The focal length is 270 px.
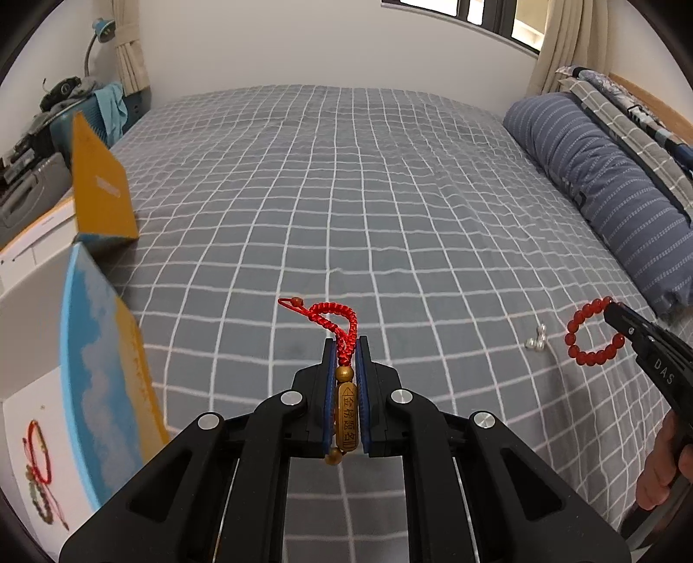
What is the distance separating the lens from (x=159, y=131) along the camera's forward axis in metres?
0.621

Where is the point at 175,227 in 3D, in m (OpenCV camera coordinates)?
(-0.247, -0.083, 0.326)

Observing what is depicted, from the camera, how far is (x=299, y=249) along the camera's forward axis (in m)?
0.308

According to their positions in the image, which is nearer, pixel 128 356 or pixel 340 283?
pixel 128 356

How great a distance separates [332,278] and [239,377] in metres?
0.139

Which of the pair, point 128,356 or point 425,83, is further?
point 425,83

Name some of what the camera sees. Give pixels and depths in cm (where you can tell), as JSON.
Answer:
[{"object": "red braided cord bracelet", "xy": [336, 318]}, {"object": "open blue-and-yellow box", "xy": [104, 385]}, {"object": "cluttered desk", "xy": [30, 173]}, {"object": "gold engraved charm", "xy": [345, 418], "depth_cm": 9.0}, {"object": "grey checked bed", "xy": [346, 195], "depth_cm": 40.2}, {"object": "rolled blue striped duvet", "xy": [606, 191]}]

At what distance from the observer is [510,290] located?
287mm

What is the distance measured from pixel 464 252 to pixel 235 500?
1.165ft

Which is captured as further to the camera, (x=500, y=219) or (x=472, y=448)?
(x=500, y=219)

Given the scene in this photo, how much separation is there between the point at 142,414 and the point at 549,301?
0.456 metres

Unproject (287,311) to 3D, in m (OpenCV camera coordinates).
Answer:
(-0.054, 0.026, 0.247)

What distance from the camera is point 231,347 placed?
8.46 inches

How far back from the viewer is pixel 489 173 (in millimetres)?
544

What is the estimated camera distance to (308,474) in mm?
156

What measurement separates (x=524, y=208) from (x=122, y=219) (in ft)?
2.306

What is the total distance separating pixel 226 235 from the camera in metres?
0.315

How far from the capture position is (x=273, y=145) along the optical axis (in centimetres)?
53.5
